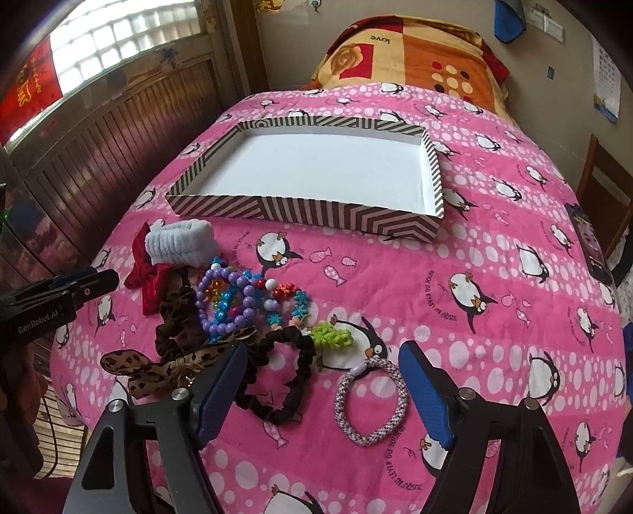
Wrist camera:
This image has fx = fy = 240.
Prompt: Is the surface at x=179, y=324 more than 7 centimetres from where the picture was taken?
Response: yes

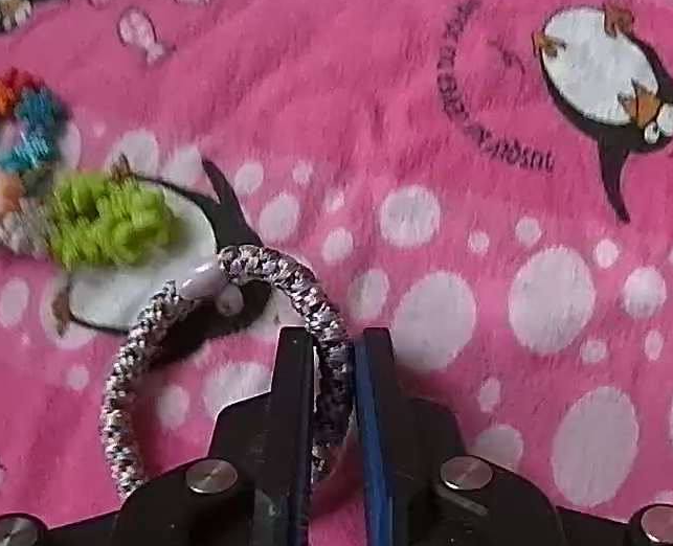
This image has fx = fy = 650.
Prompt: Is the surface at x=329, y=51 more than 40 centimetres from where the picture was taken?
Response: no

